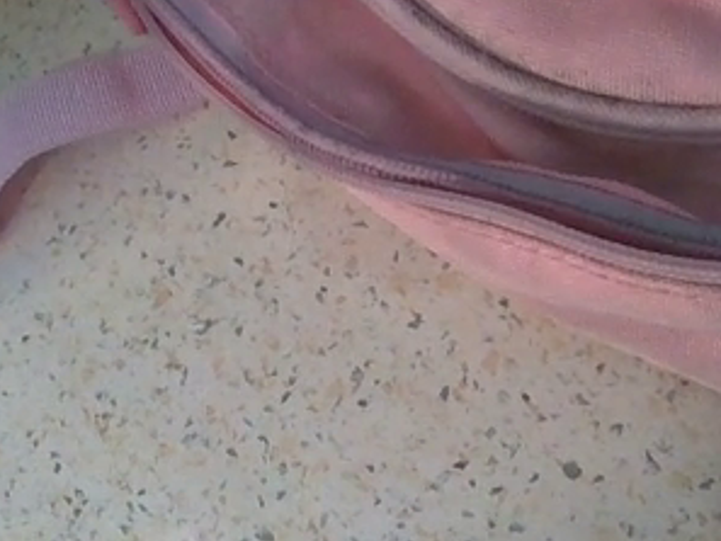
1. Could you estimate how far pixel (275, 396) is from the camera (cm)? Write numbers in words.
Twenty-two centimetres.
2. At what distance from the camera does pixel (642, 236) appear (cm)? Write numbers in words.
Fifteen centimetres.
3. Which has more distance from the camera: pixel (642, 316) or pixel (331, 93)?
Pixel (331, 93).
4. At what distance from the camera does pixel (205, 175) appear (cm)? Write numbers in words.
Twenty-four centimetres.
